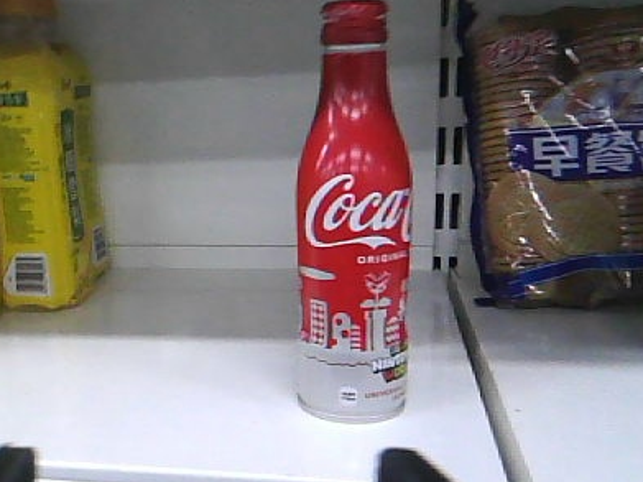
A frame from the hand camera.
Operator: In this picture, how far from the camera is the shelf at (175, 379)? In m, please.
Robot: 0.423 m
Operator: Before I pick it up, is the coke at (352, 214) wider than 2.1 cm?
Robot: yes
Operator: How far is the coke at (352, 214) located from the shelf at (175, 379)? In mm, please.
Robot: 133 mm
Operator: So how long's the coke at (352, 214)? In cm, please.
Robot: 18.1 cm
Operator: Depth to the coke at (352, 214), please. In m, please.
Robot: 0.350 m
